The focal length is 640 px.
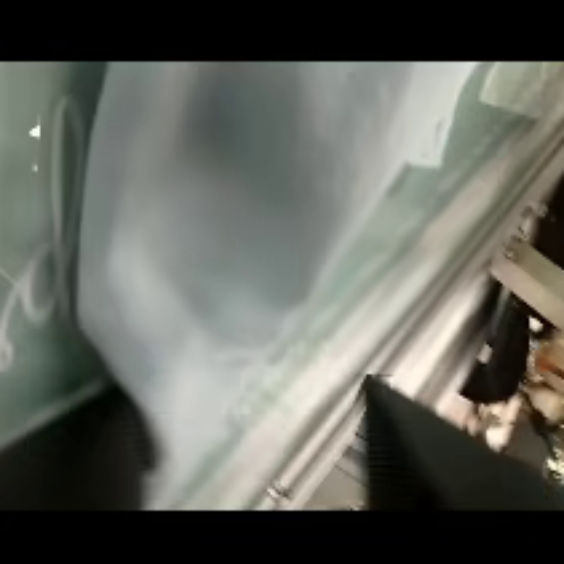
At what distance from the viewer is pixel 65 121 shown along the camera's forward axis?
11.5cm

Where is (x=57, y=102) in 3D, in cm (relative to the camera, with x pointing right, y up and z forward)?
(-3.9, 3.2, 11.2)

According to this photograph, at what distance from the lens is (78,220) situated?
127mm

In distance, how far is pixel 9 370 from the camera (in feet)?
0.43

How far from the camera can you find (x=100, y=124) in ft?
0.39

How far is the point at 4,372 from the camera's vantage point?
0.13m

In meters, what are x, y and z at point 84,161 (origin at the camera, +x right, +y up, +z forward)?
(-0.038, 0.023, 0.122)

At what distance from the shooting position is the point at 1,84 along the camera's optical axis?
0.337ft

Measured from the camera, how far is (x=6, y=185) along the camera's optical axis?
0.367 feet

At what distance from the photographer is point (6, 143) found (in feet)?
0.35

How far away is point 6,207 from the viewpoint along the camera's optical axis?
0.372 ft

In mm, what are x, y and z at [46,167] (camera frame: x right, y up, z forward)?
(-43, 21, 116)
